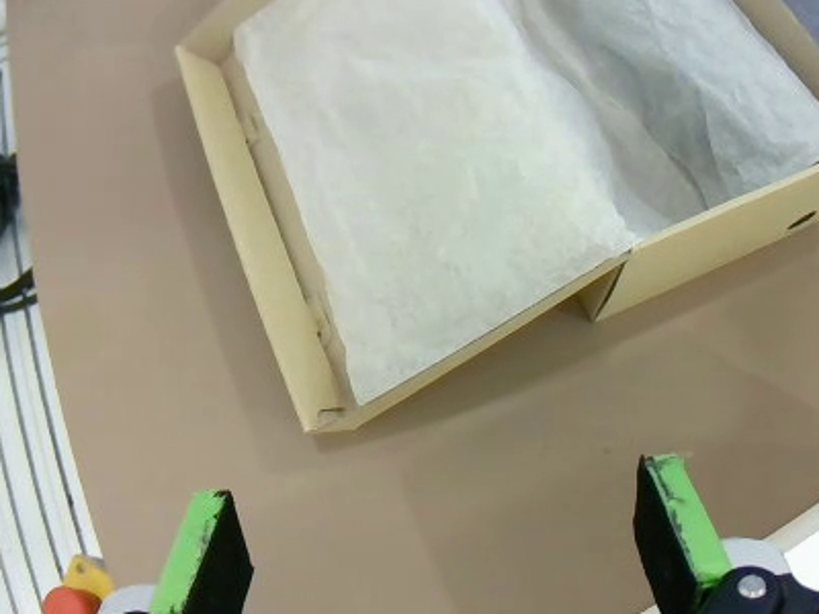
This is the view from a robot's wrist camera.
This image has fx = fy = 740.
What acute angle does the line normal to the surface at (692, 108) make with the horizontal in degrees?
Roughly 2 degrees
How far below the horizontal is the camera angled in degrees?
Roughly 69 degrees
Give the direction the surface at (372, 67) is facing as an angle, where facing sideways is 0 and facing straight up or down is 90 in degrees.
Roughly 56 degrees
